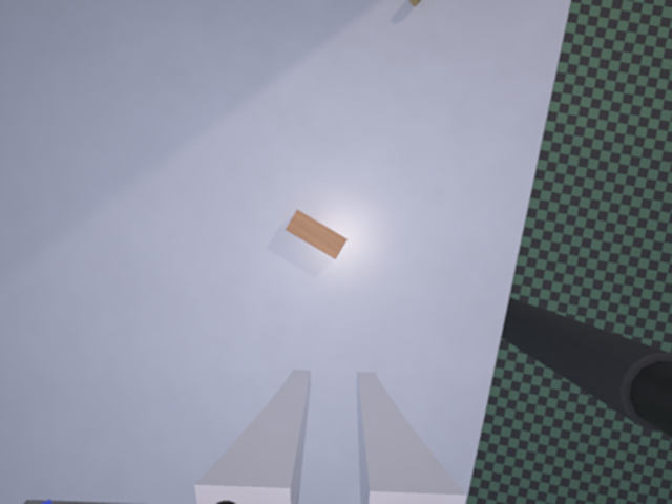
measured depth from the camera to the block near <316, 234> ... 40 cm
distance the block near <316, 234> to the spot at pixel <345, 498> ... 32 cm
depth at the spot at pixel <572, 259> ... 121 cm
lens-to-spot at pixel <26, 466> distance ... 44 cm
